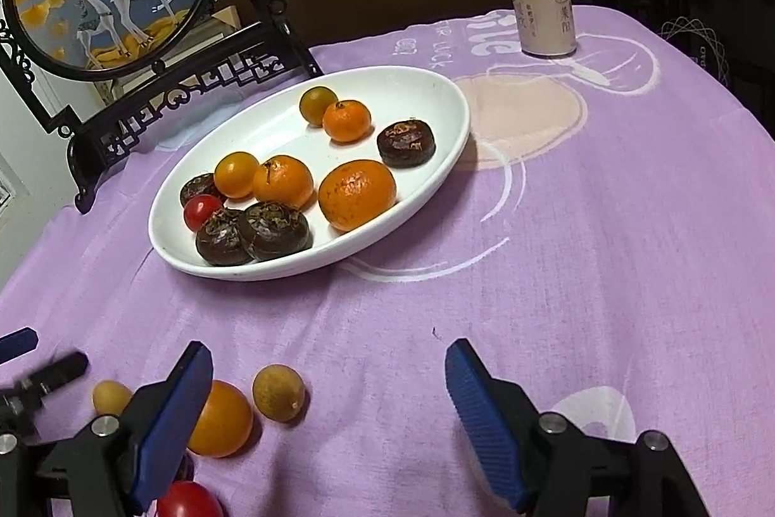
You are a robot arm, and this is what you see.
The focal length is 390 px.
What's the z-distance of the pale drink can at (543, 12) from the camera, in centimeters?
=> 29.1 centimeters
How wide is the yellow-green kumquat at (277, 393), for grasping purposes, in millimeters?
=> 25 millimeters
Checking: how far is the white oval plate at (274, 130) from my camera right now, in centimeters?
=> 36.9 centimeters
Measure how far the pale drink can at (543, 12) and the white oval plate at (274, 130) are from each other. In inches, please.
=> 11.8 inches
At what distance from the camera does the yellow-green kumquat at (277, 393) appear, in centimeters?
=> 15.9 centimeters
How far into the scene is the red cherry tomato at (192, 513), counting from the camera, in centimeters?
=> 12.3 centimeters
